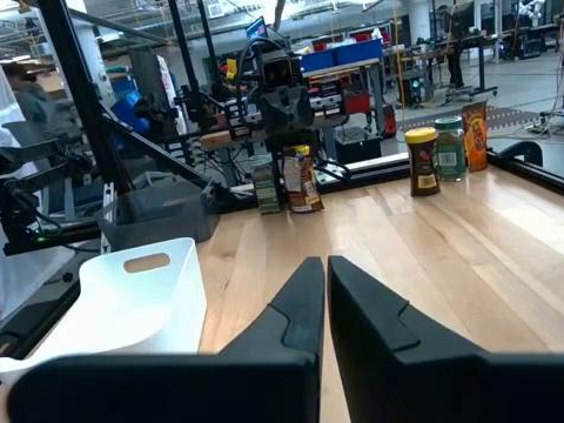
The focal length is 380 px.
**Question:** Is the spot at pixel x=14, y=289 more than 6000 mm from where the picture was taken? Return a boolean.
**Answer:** false

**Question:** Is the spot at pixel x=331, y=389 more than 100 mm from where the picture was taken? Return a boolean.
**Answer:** true

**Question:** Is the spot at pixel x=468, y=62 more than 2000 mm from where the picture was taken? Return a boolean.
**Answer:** true

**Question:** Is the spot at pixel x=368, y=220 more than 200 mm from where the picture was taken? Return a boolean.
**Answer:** true

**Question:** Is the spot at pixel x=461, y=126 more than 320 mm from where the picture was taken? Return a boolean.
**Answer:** true

